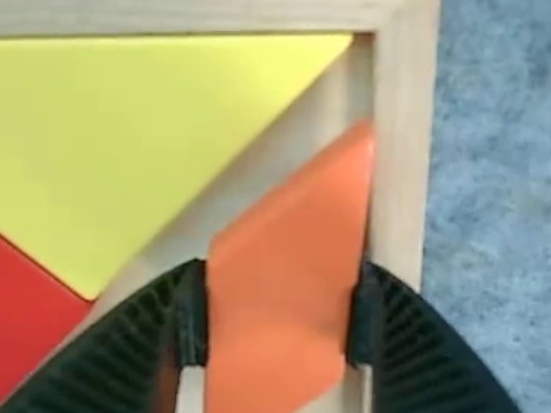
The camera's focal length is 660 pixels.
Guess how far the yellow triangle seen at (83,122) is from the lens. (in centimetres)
11.2

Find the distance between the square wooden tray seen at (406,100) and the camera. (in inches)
4.3

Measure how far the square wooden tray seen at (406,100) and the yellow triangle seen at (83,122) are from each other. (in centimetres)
5.5

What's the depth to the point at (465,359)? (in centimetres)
9.6

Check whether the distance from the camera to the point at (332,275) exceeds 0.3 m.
No

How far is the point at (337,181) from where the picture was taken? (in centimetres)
10.7

